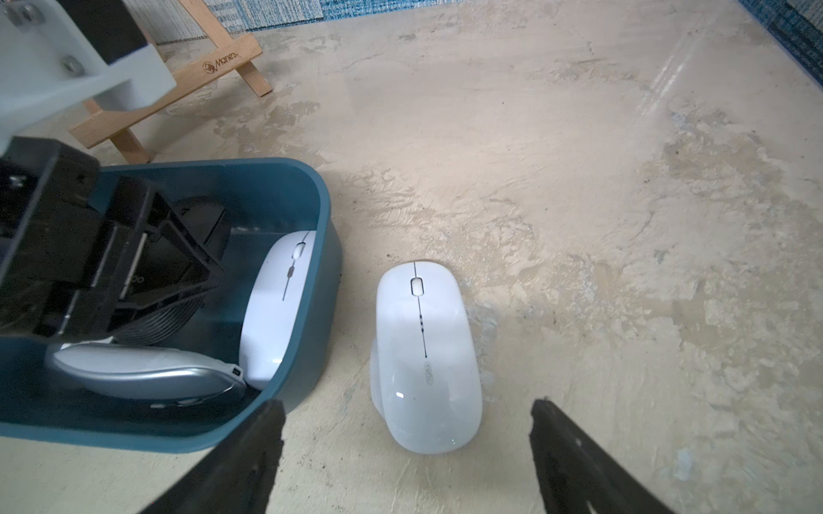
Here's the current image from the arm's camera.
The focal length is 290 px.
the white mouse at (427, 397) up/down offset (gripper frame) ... down by 4.6 cm
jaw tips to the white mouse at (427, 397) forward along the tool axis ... 4.5 cm
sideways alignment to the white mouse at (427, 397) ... right by 1.0 cm
